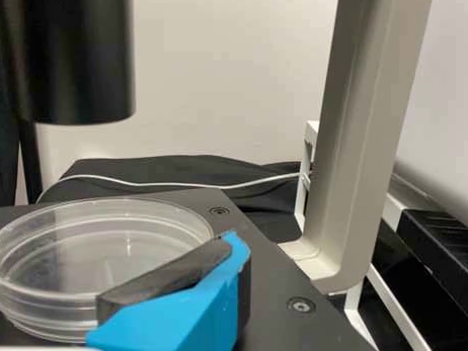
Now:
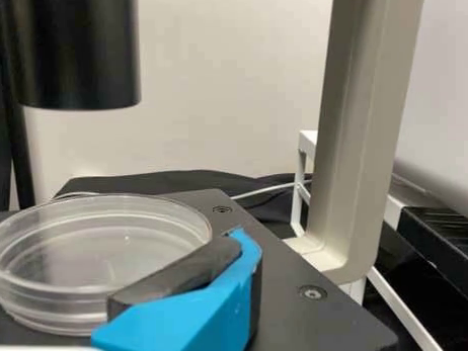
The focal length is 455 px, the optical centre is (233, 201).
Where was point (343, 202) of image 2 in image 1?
[339, 212]
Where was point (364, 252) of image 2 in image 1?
[357, 261]
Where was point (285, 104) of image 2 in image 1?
[294, 92]
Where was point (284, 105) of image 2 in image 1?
[293, 93]
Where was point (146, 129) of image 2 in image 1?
[153, 113]
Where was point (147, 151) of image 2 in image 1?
[153, 135]
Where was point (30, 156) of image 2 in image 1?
[37, 135]
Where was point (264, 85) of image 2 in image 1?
[274, 72]
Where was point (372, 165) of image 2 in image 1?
[368, 177]
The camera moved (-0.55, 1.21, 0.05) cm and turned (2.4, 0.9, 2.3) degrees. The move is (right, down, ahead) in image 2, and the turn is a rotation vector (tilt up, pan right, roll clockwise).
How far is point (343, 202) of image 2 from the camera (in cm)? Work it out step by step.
Match in image 1: (339, 212)
Lens distortion: small
With the camera's turn undone = (339, 212) rotated by (-2.4, -0.9, -2.3) degrees = (332, 227)
Shift in y = 227 - 202 = 25 px
Pixels from centre = 227 - 201 = 26 px
Depth = (focal length * move down - pixels from centre * move ahead) / shift = (455 * 1.21 - 26 * 0.05) / 25 = (550.55 - 1.3) / 25 = 549.25 / 25 = 22.0 cm
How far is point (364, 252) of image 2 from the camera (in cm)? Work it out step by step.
Match in image 1: (357, 261)
Lens distortion: small
With the camera's turn undone = (357, 261) rotated by (-2.4, -0.9, -2.3) degrees = (353, 275)
Shift in y = 275 - 252 = 23 px
Pixels from centre = 275 - 201 = 74 px
Depth = (focal length * move down - pixels from centre * move ahead) / shift = (455 * 1.21 - 74 * 0.05) / 23 = (550.55 - 3.7) / 23 = 546.85 / 23 = 23.8 cm
